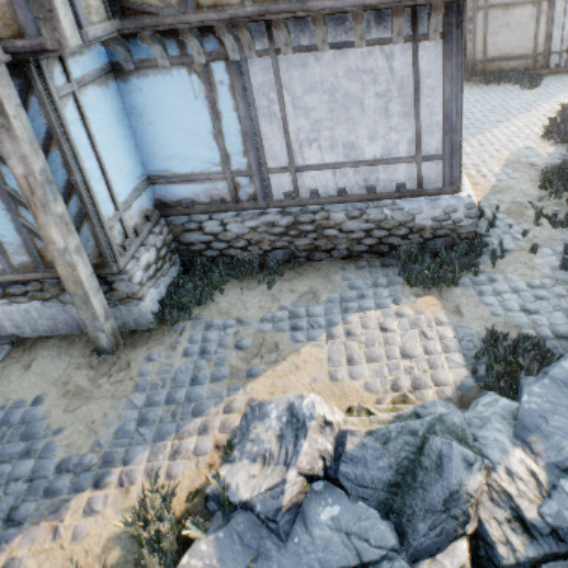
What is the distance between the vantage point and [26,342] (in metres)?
7.95

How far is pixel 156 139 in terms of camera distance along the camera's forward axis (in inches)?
295

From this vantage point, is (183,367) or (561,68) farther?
(561,68)

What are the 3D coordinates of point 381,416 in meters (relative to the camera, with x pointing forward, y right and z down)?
(5.08, 1.02, 1.30)

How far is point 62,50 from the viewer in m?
5.15

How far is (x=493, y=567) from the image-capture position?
428 centimetres

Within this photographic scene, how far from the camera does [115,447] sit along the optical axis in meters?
6.10

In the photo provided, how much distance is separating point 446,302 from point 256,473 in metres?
3.54

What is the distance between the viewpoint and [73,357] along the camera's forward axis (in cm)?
748

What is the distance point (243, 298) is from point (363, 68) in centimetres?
392

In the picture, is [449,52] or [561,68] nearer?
[449,52]

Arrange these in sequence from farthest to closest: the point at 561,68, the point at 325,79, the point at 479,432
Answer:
the point at 561,68
the point at 325,79
the point at 479,432

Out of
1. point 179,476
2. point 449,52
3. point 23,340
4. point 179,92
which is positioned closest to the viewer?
point 179,476

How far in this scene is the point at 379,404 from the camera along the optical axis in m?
5.78

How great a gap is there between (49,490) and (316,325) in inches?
136

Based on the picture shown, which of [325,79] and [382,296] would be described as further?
[382,296]

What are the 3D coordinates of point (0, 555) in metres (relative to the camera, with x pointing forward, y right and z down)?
(5.41, -2.55, 2.43)

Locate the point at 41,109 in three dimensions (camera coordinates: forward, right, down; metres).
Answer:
(5.78, -2.77, -2.06)

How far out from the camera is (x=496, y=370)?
571 cm

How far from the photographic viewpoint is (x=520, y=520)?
4360 millimetres

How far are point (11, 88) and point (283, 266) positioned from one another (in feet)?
14.9

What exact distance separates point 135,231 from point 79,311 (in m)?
1.37

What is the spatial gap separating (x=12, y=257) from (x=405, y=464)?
579cm
